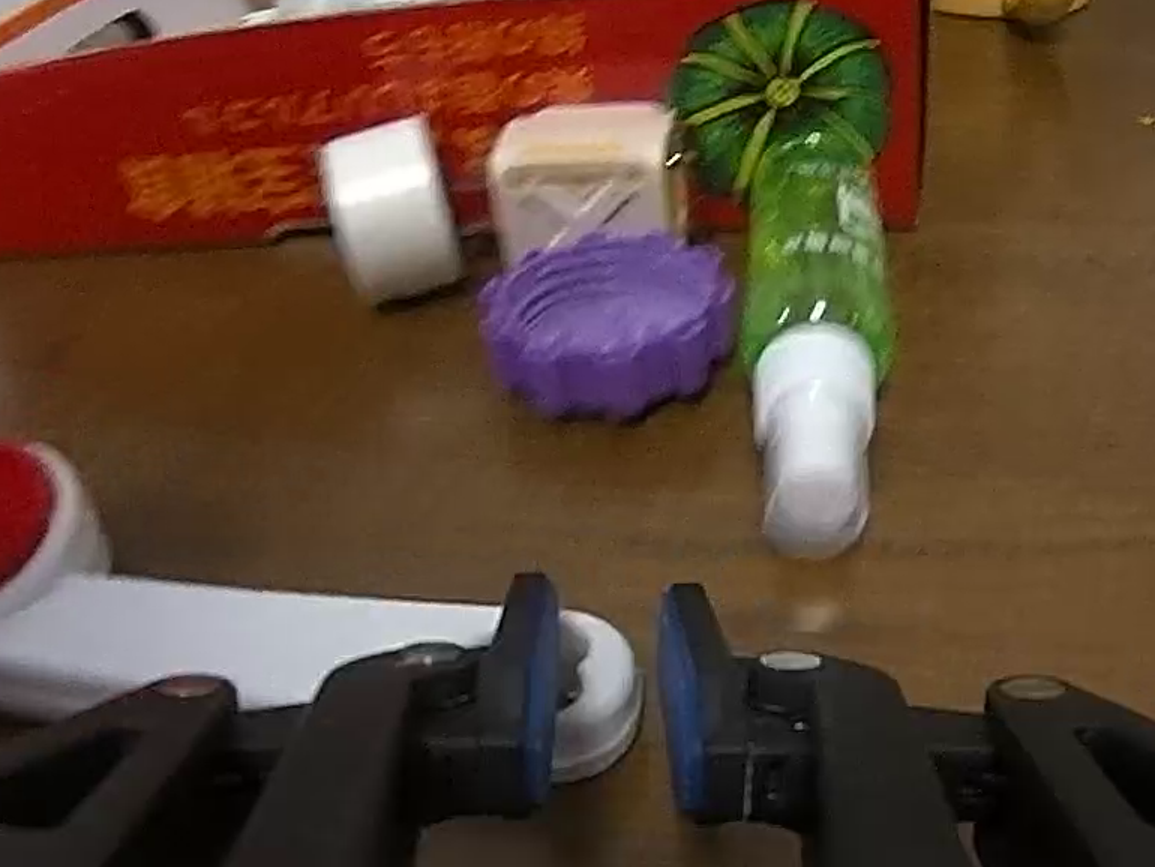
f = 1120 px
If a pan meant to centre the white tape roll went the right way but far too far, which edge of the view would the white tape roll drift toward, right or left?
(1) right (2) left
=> 1
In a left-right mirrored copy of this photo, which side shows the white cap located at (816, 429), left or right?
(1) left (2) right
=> 1
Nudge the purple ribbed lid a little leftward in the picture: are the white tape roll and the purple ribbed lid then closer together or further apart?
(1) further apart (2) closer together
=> 2
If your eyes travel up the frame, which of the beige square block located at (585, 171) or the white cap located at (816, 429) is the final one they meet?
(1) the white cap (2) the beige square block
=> 2
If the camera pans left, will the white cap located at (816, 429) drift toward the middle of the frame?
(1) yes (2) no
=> 2
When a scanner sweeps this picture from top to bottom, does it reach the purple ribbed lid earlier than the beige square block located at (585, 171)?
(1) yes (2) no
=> 2
